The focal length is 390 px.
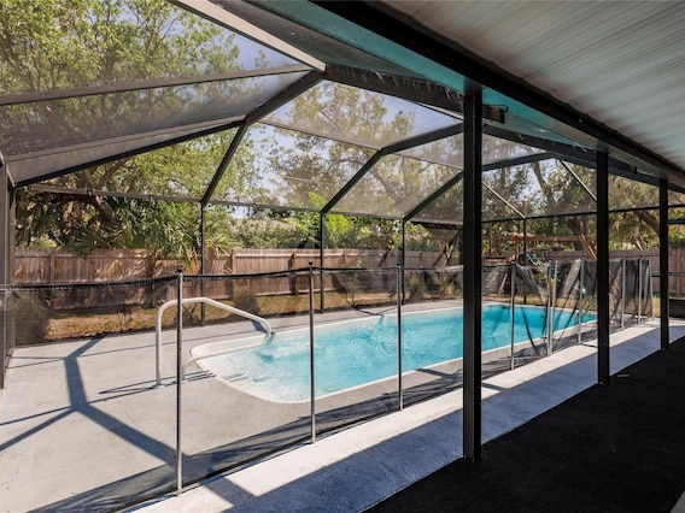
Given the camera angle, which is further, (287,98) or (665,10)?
(287,98)

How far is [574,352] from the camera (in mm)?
5315

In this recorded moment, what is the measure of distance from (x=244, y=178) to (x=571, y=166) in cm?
759

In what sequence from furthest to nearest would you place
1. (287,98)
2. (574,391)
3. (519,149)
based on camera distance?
(519,149)
(287,98)
(574,391)

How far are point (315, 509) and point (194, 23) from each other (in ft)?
12.7

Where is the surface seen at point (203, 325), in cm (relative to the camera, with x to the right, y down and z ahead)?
(-142, 71, 400)

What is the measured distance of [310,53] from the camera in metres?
3.43

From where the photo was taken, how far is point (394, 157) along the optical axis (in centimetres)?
700

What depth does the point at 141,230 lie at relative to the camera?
847 centimetres

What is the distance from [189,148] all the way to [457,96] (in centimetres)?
625

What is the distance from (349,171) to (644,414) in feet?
18.6

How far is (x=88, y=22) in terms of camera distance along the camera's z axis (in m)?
3.35

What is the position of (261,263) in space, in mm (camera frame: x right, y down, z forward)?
(-1924, 159, 9284)

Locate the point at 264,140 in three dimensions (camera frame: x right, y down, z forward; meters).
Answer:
(-1.80, -2.70, 9.07)

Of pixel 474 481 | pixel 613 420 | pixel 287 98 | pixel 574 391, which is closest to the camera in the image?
pixel 474 481

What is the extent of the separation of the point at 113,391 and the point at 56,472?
1.41 metres

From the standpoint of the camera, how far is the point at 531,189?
8776 mm

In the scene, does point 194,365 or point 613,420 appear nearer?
point 613,420

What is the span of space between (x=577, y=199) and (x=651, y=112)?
602 cm

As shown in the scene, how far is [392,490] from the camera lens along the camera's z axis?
7.06ft

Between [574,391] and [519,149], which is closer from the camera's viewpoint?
[574,391]

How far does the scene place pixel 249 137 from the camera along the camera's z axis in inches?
384

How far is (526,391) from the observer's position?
3.74 metres
